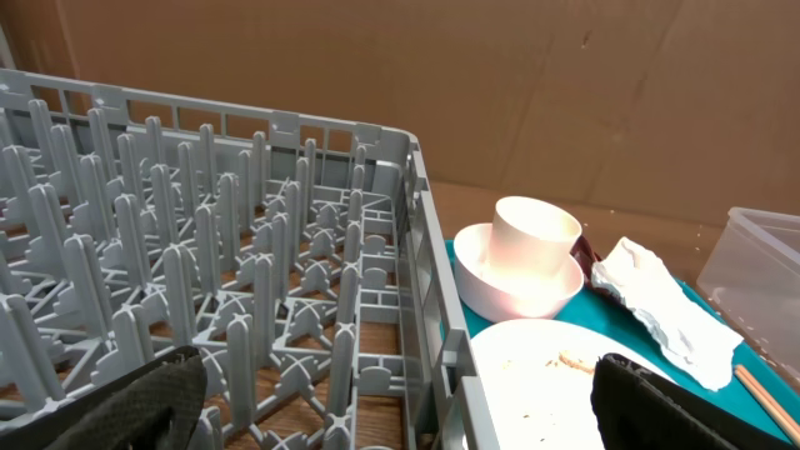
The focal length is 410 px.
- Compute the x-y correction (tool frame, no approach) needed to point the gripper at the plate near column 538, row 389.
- Go 10.1 cm to the right and 16.5 cm down.
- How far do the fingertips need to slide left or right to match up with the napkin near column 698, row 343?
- Close to 26.1 cm to the right.
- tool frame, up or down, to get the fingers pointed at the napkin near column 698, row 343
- In the tool frame, the vertical direction toward the napkin near column 698, row 343 is down.
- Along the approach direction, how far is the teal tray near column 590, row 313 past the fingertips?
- That'd be 24.7 cm.
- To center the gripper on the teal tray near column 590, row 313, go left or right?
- I'm going with right.
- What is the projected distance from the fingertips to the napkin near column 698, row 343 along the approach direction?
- Approx. 20.1 cm.
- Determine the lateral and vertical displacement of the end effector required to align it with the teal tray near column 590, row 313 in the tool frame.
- The alignment correction needed for the teal tray near column 590, row 313 in the gripper's frame is 18.6 cm to the right and 17.8 cm down.
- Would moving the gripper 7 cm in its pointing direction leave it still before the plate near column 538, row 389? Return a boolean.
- true
